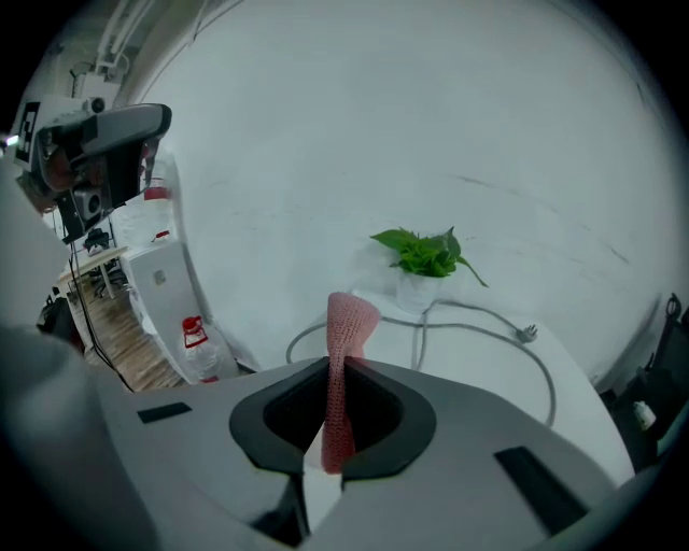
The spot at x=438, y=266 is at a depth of 292 millimeters.
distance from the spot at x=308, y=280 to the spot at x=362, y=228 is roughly 229 millimeters
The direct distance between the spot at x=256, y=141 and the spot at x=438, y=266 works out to 607 millimeters.
